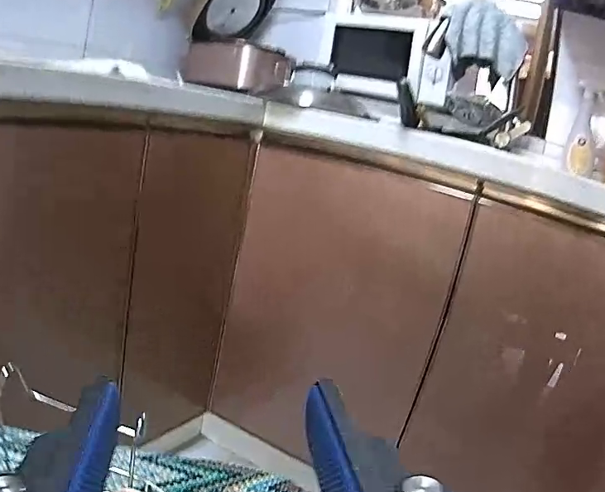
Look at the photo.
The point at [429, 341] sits 35.2 in from the camera.
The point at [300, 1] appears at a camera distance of 59.9 in.
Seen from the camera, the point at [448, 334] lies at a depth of 34.5 in.
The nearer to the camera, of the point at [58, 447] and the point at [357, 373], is the point at [58, 447].
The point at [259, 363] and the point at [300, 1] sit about 44.6 in from each other.
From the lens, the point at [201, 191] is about 35.6 in away.
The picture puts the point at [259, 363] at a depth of 42.4 in.
